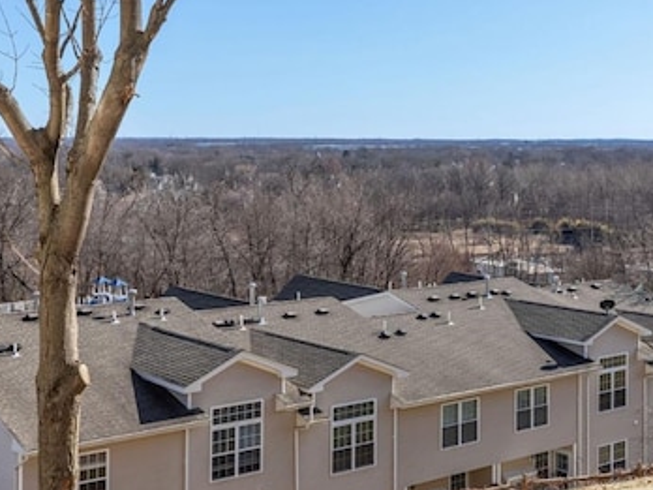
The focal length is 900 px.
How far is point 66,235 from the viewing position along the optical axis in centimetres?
564

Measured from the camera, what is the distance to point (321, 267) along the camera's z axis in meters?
48.3

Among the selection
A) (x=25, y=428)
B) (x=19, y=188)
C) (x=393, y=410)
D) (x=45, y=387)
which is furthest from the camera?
(x=19, y=188)

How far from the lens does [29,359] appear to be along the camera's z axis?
1788 cm

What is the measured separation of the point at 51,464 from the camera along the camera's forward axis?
562 centimetres

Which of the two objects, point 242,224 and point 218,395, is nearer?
point 218,395

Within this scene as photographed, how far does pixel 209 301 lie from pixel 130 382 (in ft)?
34.8

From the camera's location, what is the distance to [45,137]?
19.1 ft

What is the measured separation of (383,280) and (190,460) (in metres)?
32.3

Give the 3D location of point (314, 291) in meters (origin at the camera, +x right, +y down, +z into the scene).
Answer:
(-0.37, 1.50, 29.50)

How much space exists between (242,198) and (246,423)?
4170cm

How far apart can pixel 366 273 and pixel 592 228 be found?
33.9m

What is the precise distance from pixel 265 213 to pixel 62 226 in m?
44.4

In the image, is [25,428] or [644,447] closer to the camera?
[25,428]

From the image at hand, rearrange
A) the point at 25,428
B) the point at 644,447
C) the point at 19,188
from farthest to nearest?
the point at 19,188 → the point at 644,447 → the point at 25,428

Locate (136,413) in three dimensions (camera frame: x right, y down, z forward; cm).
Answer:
(-338, 301, 1678)

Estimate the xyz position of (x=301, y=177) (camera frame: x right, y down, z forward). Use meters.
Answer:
(-1.91, -5.21, 69.76)

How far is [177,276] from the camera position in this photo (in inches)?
1846

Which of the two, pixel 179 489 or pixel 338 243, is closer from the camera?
pixel 179 489

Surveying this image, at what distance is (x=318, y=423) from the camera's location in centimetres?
1849

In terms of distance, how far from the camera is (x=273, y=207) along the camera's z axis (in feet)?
167

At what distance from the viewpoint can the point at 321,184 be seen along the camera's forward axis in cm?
6302

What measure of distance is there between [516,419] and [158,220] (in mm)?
31753
